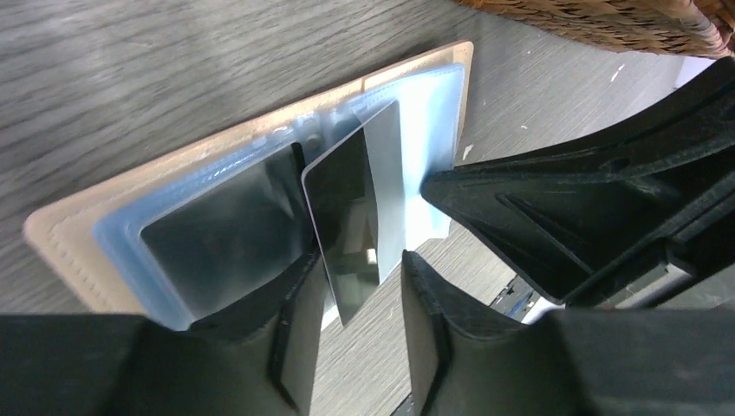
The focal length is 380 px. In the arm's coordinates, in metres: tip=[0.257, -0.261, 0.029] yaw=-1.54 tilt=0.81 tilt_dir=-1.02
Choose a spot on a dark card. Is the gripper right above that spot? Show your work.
Dark card: at (342, 225)
Going straight down, the gripper lands at: (348, 248)
Gap right in the picture ~ -0.004 m
Gap up in the picture ~ 0.012 m
Picture right, in the arm's axes = (cos(yaw), sin(yaw)) = (cos(-1.54), sin(-1.54)) = (0.031, -1.000)
Picture up, in the arm's axes = (-sin(yaw), cos(yaw)) = (1.000, 0.031)
Move = gap right * picture right + gap up * picture up = -0.004 * (0.031, -1.000) + 0.012 * (1.000, 0.031) = (0.012, 0.004) m
Goal = tip + move = (0.257, -0.261) + (0.012, 0.004) = (0.269, -0.257) m
Distance to move = sqrt(0.012**2 + 0.004**2) = 0.013 m
Lined up (within 0.02 m)? 0.013 < 0.02, so yes
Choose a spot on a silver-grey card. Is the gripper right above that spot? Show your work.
Silver-grey card: at (387, 165)
Going straight down, the gripper lands at: (348, 248)
Gap right in the picture ~ 0.024 m
Gap up in the picture ~ 0.029 m
Picture right, in the arm's axes = (cos(yaw), sin(yaw)) = (cos(-1.54), sin(-1.54)) = (0.031, -1.000)
Picture up, in the arm's axes = (-sin(yaw), cos(yaw)) = (1.000, 0.031)
Move = gap right * picture right + gap up * picture up = 0.024 * (0.031, -1.000) + 0.029 * (1.000, 0.031) = (0.030, -0.023) m
Goal = tip + move = (0.257, -0.261) + (0.030, -0.023) = (0.287, -0.284) m
Distance to move = sqrt(0.030**2 + (-0.023)**2) = 0.038 m
Lined up (within 0.02 m)? 0.038 >= 0.02, so no
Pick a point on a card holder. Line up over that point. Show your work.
Card holder: at (52, 238)
Going straight down, the gripper lands at: (348, 248)
Gap right in the picture ~ -0.086 m
Gap up in the picture ~ 0.039 m
Picture right, in the arm's axes = (cos(yaw), sin(yaw)) = (cos(-1.54), sin(-1.54)) = (0.031, -1.000)
Picture up, in the arm's axes = (-sin(yaw), cos(yaw)) = (1.000, 0.031)
Move = gap right * picture right + gap up * picture up = -0.086 * (0.031, -1.000) + 0.039 * (1.000, 0.031) = (0.036, 0.087) m
Goal = tip + move = (0.257, -0.261) + (0.036, 0.087) = (0.293, -0.174) m
Distance to move = sqrt(0.036**2 + 0.087**2) = 0.094 m
Lined up already (within 0.02 m)? 0.094 >= 0.02, so no
